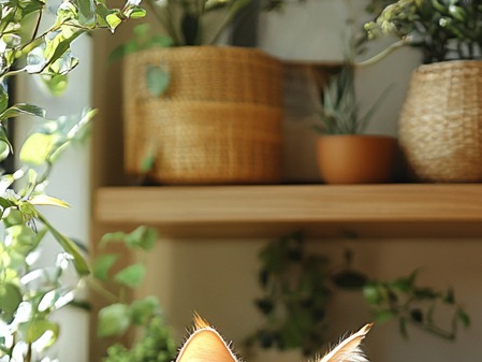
1. Before I do anything, I need to know how wide the round woven basket pot at (204, 115) is.
My estimate is 0.17 meters.
2. Let me know the depth of the round woven basket pot at (204, 115).
About 1.98 meters.
3. What is the distance between the camera and the potted plant on shelf at (194, 19)?
I'd estimate 2.03 meters.
